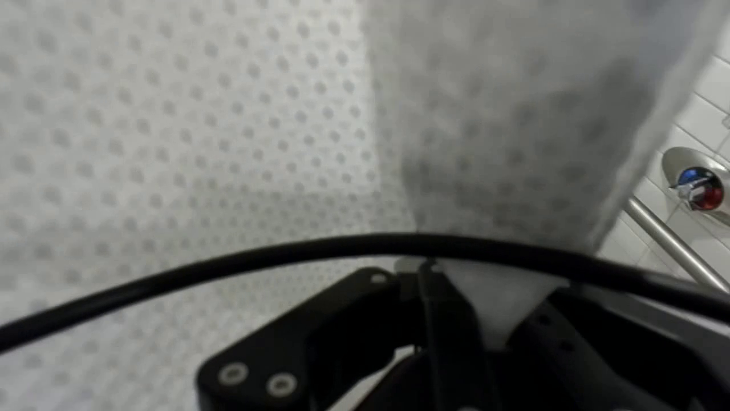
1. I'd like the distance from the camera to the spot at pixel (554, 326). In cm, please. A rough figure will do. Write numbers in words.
nine centimetres
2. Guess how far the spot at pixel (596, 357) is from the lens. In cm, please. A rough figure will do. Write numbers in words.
eight centimetres
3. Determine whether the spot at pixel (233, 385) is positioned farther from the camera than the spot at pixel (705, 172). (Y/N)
N
